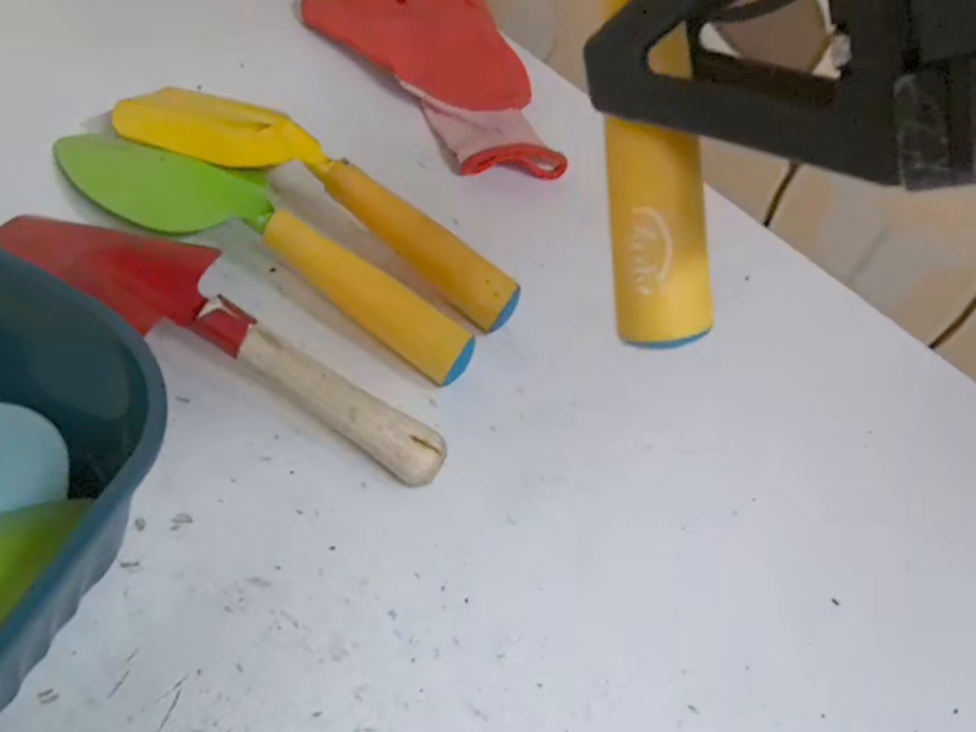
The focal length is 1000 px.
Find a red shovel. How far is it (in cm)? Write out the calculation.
Pixel: (140, 273)
Edges: (49, 217), (443, 443)
Span in pixels = √((443 - 49)² + (443 - 217)²) = 454 px
Physical span ≈ 18.8 cm
Distance from the camera = focal length × physical span / span in pixels = 1000 × 18.8 / 454 = 41.4 cm
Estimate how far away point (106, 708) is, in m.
0.316
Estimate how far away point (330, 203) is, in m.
0.503
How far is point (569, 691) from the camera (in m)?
0.375
